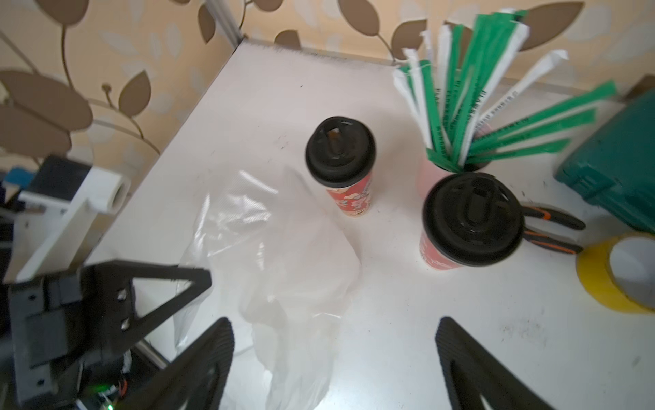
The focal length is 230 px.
If someone meant to list the black lid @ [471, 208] and the yellow tape roll from left to right but mistakenly went right to left, which would they name first, the yellow tape roll or the black lid?
Answer:
the yellow tape roll
In a vertically flipped version of this photo, is the black lid on the right or left?
Answer:
right
If each half of the frame held a separate inventory, which half's inventory, right or left, would be missing the yellow tape roll?
Answer:
left
